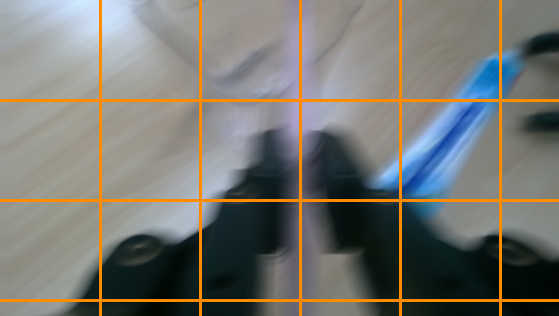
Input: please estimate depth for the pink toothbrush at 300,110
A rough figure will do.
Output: 100 mm
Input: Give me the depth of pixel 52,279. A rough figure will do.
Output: 217 mm
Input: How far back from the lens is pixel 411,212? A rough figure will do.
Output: 70 mm
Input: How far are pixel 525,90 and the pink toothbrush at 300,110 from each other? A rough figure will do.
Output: 348 mm
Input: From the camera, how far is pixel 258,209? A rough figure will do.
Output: 70 mm
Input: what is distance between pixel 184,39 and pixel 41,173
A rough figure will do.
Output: 168 mm
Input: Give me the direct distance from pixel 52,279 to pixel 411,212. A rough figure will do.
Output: 265 mm
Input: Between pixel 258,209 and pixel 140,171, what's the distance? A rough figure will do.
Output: 214 mm
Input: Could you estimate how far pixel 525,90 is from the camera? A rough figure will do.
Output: 316 mm
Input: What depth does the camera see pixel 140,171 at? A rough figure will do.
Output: 250 mm
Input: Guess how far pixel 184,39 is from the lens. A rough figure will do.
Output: 214 mm
